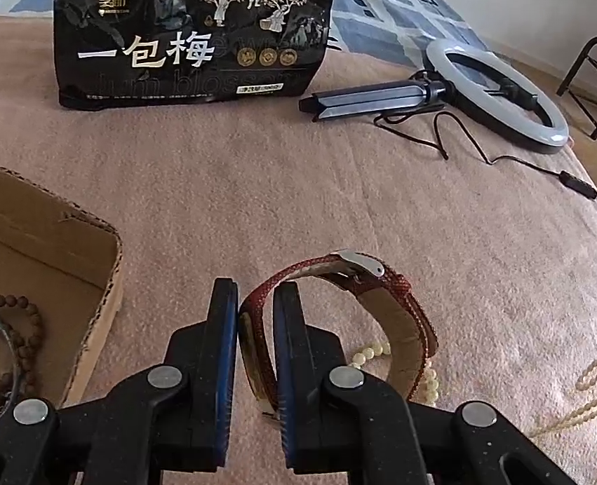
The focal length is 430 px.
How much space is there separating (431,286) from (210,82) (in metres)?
0.24

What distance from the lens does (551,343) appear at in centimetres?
31.3

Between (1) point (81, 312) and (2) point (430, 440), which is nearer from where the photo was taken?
(2) point (430, 440)

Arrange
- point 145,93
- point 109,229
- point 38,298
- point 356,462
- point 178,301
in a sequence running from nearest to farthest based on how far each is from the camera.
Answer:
point 356,462, point 109,229, point 38,298, point 178,301, point 145,93

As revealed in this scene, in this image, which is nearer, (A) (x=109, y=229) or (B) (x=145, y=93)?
(A) (x=109, y=229)

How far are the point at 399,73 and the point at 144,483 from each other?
20.97 inches

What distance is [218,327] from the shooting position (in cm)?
9.8

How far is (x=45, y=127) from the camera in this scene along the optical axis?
285 millimetres

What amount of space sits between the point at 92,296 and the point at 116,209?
0.07m

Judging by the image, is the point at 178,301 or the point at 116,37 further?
the point at 116,37

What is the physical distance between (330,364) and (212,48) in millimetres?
305

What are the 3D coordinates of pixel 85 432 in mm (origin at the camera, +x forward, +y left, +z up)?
(69, 38, -37)

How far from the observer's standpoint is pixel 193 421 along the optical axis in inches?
2.93

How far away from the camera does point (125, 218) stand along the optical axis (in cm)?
26.5

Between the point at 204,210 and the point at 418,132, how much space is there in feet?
0.85

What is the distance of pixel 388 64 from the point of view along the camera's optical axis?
1.682ft

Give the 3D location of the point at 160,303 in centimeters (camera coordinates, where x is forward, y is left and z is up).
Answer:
(23.9, 7.8, -3.7)

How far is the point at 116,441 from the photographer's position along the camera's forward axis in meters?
0.06

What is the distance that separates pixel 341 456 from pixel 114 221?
9.16 inches

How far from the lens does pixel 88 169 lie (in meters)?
0.28

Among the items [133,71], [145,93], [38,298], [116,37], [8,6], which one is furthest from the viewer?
[8,6]

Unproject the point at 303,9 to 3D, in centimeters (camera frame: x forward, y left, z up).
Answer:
(33.1, -0.8, 19.7)

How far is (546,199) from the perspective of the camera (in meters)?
0.45
